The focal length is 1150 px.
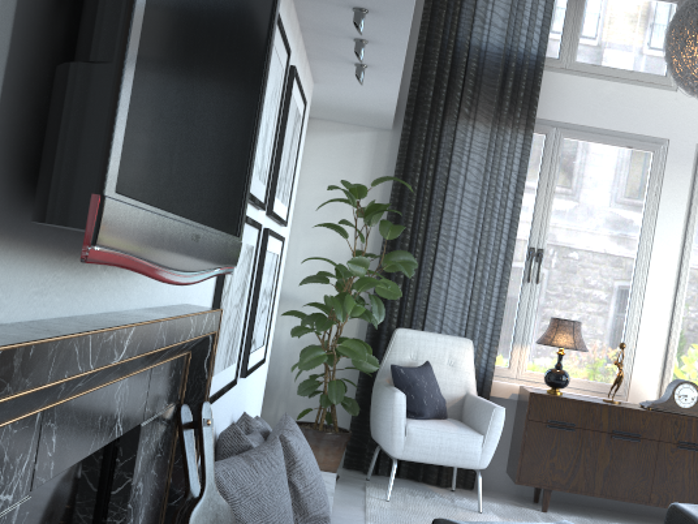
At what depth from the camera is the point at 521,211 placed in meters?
6.45

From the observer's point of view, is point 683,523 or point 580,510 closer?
point 683,523

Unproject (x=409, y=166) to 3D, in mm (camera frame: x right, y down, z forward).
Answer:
(333, -525, 6345)

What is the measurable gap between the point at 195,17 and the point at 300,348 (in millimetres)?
5076

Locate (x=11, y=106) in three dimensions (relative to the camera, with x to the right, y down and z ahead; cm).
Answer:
(-33, -15, 114)

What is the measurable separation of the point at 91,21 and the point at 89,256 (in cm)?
22

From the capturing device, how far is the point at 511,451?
20.4 ft

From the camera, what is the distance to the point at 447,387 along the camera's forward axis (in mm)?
6117

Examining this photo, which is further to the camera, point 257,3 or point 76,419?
point 257,3

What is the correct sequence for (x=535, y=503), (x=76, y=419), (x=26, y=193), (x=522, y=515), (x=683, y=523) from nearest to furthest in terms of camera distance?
1. (x=26, y=193)
2. (x=76, y=419)
3. (x=683, y=523)
4. (x=522, y=515)
5. (x=535, y=503)

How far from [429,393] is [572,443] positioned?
801 millimetres

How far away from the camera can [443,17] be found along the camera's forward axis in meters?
6.31

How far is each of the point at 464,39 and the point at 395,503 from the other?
253cm

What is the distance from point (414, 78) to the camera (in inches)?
249

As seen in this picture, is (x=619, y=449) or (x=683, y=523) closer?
(x=683, y=523)

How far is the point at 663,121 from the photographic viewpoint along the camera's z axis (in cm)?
642

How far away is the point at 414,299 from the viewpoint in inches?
249

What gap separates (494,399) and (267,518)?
335cm

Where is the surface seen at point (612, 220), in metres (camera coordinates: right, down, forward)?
(1.48, -0.23, 6.44)

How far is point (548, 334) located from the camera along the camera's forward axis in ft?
19.7

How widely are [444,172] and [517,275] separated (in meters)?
0.72

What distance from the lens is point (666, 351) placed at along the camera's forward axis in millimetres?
6405

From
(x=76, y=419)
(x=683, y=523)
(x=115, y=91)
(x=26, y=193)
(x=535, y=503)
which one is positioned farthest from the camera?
(x=535, y=503)
